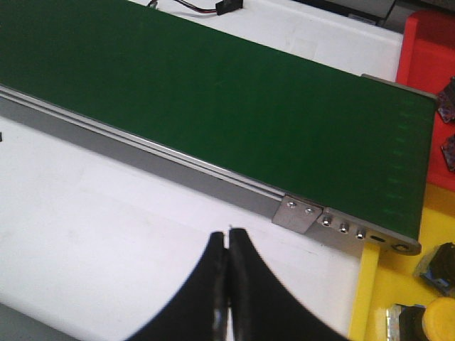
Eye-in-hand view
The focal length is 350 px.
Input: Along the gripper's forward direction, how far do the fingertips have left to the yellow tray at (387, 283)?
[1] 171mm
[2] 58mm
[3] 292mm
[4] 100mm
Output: 1
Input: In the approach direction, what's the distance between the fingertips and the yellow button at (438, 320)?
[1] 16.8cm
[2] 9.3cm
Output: 2
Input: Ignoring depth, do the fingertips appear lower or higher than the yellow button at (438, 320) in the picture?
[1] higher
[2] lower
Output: 1
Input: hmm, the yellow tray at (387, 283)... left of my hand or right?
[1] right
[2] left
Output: 1
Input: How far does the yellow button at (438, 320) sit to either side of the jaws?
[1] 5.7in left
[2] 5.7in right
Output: 2
